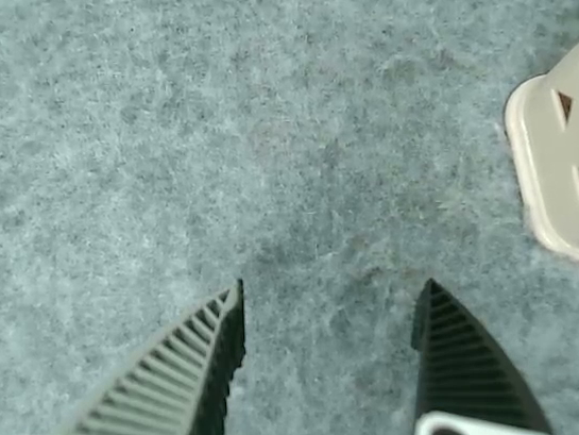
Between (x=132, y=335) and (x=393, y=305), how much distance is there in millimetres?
88

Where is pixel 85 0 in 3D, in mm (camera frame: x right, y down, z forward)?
(-76, -81, 181)

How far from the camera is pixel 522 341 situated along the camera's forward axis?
0.156 metres

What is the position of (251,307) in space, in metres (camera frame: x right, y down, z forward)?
(-0.013, 0.030, 0.161)

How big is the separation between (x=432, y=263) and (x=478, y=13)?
9.1 cm

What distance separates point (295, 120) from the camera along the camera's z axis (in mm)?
170

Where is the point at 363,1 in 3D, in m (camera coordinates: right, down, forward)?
(0.027, -0.079, 0.175)

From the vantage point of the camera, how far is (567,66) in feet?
0.444

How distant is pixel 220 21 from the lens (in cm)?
17.7

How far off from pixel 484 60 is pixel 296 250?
9.5cm

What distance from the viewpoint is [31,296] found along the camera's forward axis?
165 mm

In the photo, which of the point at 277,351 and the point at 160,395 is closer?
the point at 160,395

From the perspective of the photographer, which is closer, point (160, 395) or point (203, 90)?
point (160, 395)

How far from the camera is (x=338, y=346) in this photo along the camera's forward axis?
0.520ft

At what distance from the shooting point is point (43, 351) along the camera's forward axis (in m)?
0.162

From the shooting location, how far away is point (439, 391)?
87mm

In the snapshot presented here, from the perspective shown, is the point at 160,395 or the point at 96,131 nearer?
the point at 160,395

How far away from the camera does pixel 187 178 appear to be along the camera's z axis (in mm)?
169

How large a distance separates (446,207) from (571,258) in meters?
0.044

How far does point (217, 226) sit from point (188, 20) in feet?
0.253
